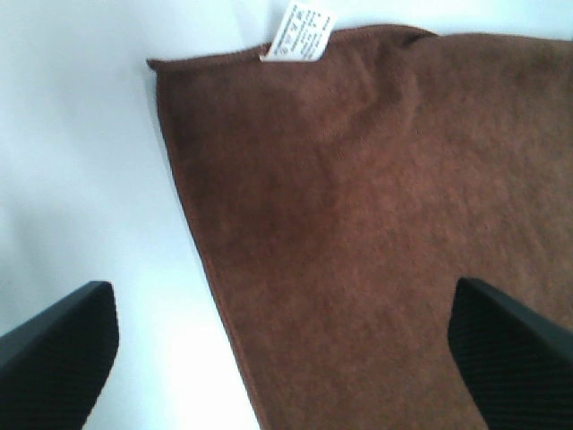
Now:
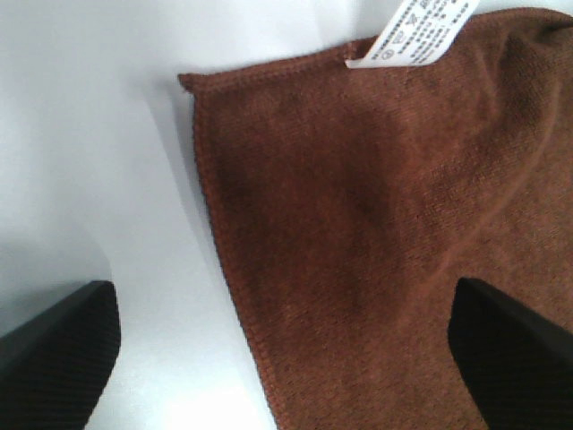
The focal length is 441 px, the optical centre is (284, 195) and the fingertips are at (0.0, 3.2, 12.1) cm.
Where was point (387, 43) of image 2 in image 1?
[281, 43]
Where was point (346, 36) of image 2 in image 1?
[260, 41]
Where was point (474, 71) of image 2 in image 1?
[352, 66]
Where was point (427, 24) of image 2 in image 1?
[305, 30]
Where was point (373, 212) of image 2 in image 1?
[285, 160]
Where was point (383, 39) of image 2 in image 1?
[278, 40]
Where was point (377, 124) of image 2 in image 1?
[283, 100]
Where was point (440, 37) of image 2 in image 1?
[317, 39]
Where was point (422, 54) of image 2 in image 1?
[307, 51]
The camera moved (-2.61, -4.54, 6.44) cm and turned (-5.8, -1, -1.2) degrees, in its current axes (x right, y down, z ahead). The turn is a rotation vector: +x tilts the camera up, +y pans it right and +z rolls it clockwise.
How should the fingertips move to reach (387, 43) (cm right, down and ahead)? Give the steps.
In image 1: (281, 43)
Lens distortion: small
Corrected for the turn = (281, 43) rotated by (5.8, 1, 1.2) degrees = (293, -9)
Shift in x = 293 − 387 = -94 px
Pixels from centre = 293 − 284 = 9 px
Depth = (focal length × move right − pixels from centre × move ahead) ÷ shift = (441 × (-2.61) − 9 × 6.44) ÷ (-94) = (-1151.01 − 57.96) ÷ (-94) = -1208.97 ÷ (-94) = 12.9 cm
Right of the camera = (x − centre x) × depth ÷ focal length = (387 − 284) × 12.9 ÷ 441 = 3.0 cm
Down from the camera = (y − centre y) × depth ÷ focal length = (43 − 195) × 12.9 ÷ 441 = -4.4 cm
Offset = (right, down, depth) − fingertips = (3.0, -4.4, 12.9) − (0.0, 3.2, 12.1) = (3.0, -7.6, 0.8) cm
Would the fingertips close on that exact spot? no
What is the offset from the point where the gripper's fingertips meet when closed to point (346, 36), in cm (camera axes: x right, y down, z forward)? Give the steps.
In image 1: (260, 41)
Lens distortion: small
Corrected for the turn = (260, 41) rotated by (5.8, 1, 1.2) degrees = (271, -11)
Shift in x = 271 − 346 = -75 px
Pixels from centre = 271 − 284 = -13 px
Depth = (focal length × move right − pixels from centre × move ahead) ÷ shift = (441 × (-2.61) − (-13) × 6.44) ÷ (-75) = (-1151.01 − (-83.72)) ÷ (-75) = -1067.29 ÷ (-75) = 14.2 cm
Right of the camera = (x − centre x) × depth ÷ focal length = (346 − 284) × 14.2 ÷ 441 = 2.0 cm
Down from the camera = (y − centre y) × depth ÷ focal length = (36 − 195) × 14.2 ÷ 441 = -5.1 cm
Offset = (right, down, depth) − fingertips = (2.0, -5.1, 14.2) − (0.0, 3.2, 12.1) = (2.0, -8.3, 2.1) cm
Would the fingertips close on that exact spot? no
